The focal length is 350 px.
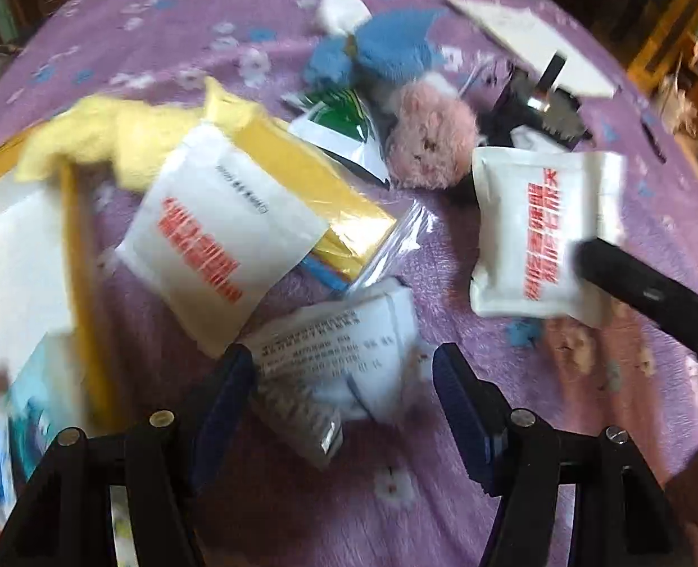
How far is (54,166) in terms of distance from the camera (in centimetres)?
10.4

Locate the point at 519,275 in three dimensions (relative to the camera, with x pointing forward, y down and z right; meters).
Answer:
(0.129, -0.002, 0.069)

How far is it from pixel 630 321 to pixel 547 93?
0.490 ft

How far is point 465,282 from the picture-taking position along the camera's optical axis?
15.7 centimetres

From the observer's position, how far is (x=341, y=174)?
0.136 metres

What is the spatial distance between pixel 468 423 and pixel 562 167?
118 mm

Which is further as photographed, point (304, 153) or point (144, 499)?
point (304, 153)

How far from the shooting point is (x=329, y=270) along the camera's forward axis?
5.39 inches

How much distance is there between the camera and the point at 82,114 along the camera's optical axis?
0.106m

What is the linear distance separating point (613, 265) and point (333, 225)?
11.4cm

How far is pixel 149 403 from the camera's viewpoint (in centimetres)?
11.9

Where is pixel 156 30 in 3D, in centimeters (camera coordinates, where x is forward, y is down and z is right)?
(20.6, -21.8, -16.9)

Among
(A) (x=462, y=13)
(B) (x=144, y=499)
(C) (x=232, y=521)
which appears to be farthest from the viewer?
(A) (x=462, y=13)

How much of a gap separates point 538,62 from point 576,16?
239.0 centimetres

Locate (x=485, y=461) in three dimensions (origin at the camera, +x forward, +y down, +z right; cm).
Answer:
(7.0, 4.2, 3.2)

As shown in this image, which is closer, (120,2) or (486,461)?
(486,461)

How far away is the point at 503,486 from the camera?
0.065 m

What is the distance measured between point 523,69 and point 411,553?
0.846ft

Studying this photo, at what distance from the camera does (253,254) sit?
0.410 ft

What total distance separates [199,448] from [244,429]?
5.9 cm

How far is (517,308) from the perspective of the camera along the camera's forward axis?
13.3 centimetres

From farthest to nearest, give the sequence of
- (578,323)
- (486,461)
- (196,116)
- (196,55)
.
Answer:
(196,55) > (578,323) > (196,116) > (486,461)

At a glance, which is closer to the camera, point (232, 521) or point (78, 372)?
point (78, 372)
